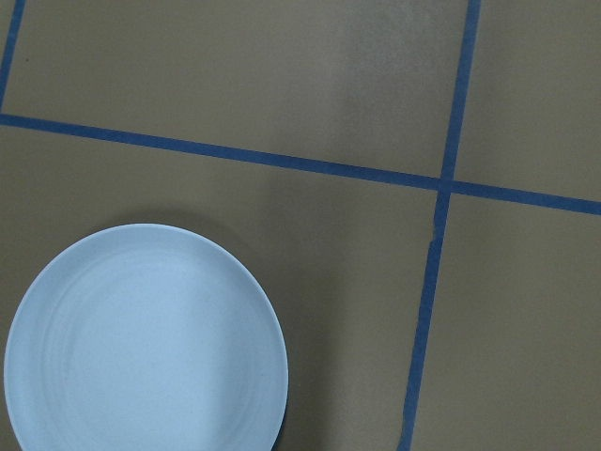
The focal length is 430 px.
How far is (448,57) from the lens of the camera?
1.165ft

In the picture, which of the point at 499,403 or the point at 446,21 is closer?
the point at 499,403

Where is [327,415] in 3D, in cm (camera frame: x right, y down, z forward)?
(2.0, 15.2, 34.5)

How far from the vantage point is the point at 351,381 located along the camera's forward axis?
344 millimetres

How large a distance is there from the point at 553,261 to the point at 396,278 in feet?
0.397

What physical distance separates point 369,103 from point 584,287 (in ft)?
0.725

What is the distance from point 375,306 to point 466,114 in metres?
0.172

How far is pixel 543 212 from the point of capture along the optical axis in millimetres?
340

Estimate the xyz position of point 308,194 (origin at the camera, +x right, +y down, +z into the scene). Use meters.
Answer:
(0.006, -0.024, 0.358)

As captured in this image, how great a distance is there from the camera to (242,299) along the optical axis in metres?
0.344

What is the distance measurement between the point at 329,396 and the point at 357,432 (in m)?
0.035

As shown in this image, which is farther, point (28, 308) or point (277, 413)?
point (28, 308)

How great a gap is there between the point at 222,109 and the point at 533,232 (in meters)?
0.272

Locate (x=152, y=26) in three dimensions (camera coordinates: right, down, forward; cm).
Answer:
(-13.1, -17.3, 38.1)

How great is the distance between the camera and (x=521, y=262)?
13.34 inches

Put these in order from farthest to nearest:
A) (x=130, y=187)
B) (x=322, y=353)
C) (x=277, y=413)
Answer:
(x=130, y=187) → (x=322, y=353) → (x=277, y=413)

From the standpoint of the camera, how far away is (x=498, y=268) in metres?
0.340

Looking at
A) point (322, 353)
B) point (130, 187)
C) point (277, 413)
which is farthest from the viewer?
point (130, 187)

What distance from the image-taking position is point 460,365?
1.107 feet

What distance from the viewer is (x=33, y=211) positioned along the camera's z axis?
14.93 inches

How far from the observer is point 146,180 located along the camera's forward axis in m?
0.372

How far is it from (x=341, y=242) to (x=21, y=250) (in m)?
0.278
